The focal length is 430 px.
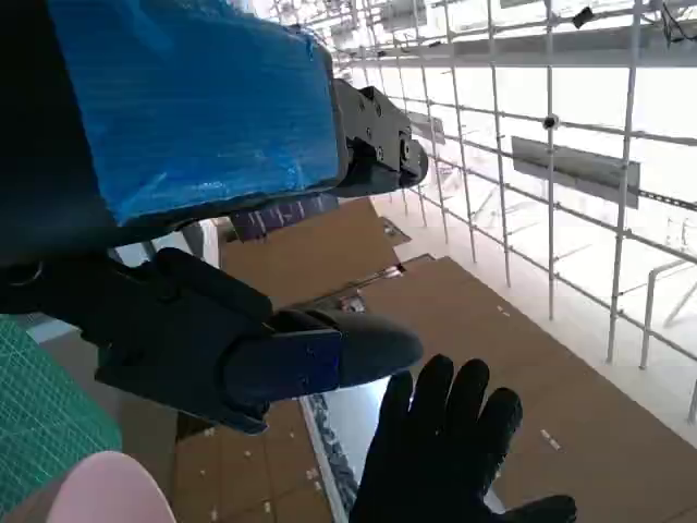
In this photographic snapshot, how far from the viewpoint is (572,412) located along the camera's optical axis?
2.102m

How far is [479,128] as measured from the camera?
379.1 cm

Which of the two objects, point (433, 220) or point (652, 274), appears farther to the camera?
point (433, 220)

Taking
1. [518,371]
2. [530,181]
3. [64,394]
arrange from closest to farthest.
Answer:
[64,394], [518,371], [530,181]

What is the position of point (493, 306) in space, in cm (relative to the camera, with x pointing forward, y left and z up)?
(295.5, -101.6, -29.3)

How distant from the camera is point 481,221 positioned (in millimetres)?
4128

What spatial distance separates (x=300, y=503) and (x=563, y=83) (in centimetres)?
300.0

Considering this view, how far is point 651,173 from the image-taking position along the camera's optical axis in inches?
98.28

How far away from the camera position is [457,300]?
3110 mm

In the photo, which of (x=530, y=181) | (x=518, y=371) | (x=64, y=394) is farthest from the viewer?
(x=530, y=181)

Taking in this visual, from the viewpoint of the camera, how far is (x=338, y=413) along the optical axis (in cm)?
276.0

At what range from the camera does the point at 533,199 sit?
11.474ft

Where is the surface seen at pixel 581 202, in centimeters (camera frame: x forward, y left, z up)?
(305.6, -168.4, 44.9)

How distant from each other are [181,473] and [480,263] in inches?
114.41

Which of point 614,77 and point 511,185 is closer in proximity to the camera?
point 614,77

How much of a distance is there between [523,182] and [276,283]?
2238mm

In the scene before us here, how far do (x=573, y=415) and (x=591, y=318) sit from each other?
46.35 inches

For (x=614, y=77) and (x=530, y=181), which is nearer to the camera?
(x=614, y=77)

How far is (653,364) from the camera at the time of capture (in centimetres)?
258.2

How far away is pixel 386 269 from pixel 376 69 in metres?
2.404

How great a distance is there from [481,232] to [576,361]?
72.54 inches

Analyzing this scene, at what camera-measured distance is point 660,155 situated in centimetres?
240.8

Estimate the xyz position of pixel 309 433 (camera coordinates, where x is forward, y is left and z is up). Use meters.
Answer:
(2.434, 0.213, -0.963)
